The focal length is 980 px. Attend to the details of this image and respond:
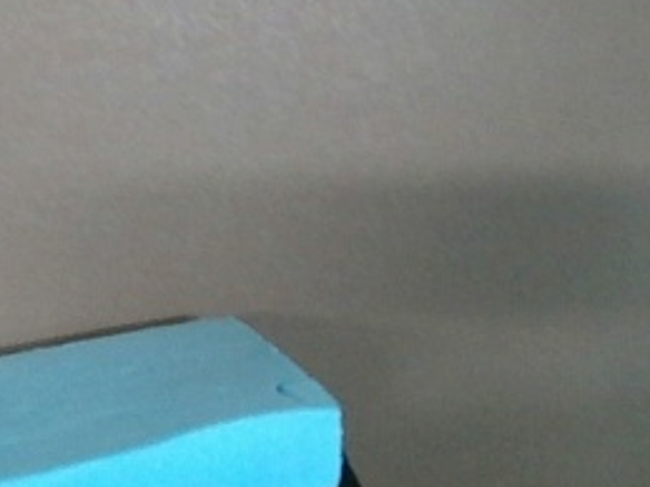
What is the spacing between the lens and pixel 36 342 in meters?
0.186

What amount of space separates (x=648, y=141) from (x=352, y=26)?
76 millimetres

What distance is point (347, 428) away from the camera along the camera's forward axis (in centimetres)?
21.3

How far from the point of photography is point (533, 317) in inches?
8.88

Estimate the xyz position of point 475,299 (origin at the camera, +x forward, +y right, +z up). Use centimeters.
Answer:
(22.0, 3.2, -1.2)

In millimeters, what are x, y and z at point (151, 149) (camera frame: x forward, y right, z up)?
(189, -34, 19)

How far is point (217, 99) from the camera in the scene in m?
0.192

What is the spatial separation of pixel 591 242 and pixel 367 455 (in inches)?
2.71

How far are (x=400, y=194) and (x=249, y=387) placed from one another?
0.076m

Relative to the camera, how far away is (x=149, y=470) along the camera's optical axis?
12.8 centimetres

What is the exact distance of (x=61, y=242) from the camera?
0.607ft

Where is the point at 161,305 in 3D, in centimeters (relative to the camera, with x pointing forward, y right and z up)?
(19.4, -3.3, -1.2)

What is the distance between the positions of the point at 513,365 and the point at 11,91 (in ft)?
0.406

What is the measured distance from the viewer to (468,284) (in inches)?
8.60

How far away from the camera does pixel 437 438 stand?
22.1cm

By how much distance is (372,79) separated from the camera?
0.204 metres

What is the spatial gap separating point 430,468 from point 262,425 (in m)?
0.096
